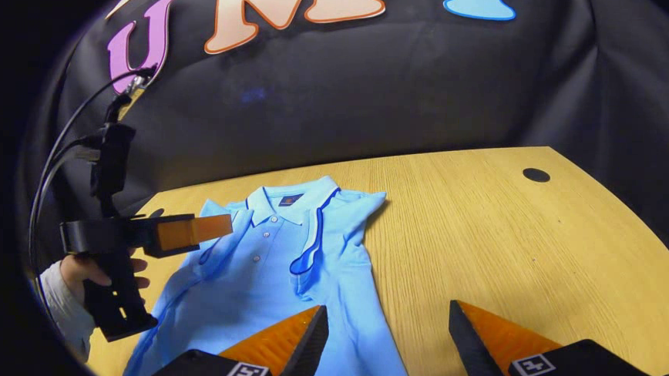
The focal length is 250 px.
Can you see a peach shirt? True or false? False
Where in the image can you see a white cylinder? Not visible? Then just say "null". null
